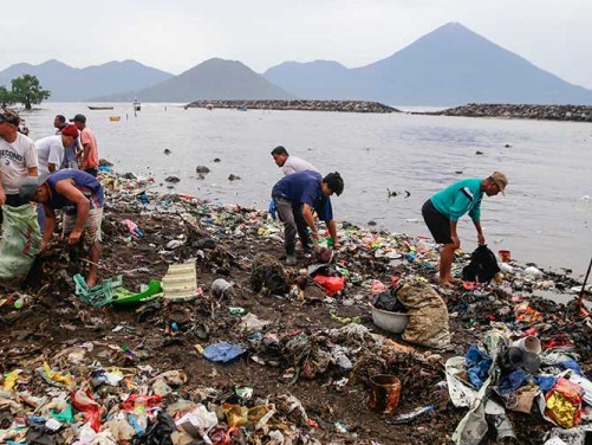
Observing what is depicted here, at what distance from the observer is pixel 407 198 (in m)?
15.5

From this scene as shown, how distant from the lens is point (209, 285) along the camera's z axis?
246 inches

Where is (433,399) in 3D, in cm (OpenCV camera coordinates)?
(112, 146, 403)

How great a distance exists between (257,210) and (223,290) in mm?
6753

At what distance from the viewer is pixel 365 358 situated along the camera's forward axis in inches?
169

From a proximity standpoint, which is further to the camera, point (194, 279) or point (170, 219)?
point (170, 219)

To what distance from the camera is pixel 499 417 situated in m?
3.73

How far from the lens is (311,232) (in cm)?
766

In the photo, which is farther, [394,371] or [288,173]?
[288,173]

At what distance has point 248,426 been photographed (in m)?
3.46

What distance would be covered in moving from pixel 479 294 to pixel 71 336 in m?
5.17

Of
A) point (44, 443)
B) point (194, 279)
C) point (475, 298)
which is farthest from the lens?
point (475, 298)

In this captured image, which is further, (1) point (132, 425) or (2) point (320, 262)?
(2) point (320, 262)

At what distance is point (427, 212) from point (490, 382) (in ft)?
10.3

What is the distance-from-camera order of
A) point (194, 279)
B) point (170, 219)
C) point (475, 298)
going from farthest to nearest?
point (170, 219) > point (475, 298) > point (194, 279)

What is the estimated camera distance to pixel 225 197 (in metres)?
14.8

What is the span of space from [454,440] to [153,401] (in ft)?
7.44

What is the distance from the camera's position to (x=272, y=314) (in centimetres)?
564

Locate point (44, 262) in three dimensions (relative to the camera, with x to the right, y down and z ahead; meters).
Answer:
(-2.77, 0.44, 5.04)

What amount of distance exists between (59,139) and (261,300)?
3.93 m

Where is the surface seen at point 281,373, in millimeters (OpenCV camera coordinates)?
(-136, 1370, 4338)

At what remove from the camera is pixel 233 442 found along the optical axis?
3.28m

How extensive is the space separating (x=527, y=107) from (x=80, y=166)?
7606 centimetres
